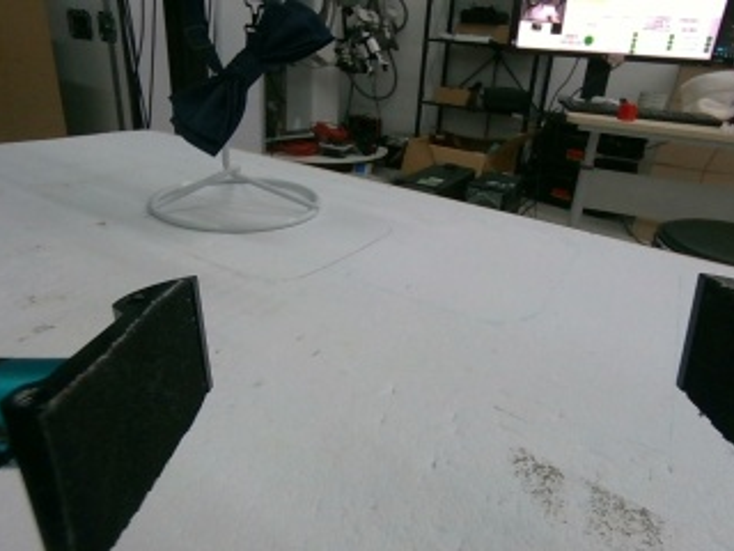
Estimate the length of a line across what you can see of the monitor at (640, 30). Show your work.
Real span: about 58.3 cm
Opposite edges: (512, 30), (716, 30)
Span in the image = 716 - 512 = 204 px
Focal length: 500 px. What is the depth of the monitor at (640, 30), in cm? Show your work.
Distance from the camera = focal length * real span / span in the image = 500 * 58.3 / 204 = 142.9 cm
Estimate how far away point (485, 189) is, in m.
1.785
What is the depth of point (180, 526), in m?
0.147
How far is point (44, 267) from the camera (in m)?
0.291
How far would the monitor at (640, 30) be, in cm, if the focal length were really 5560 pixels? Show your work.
Distance from the camera = focal length * real span / span in the image = 5560 * 58.3 / 204 = 1589.0 cm
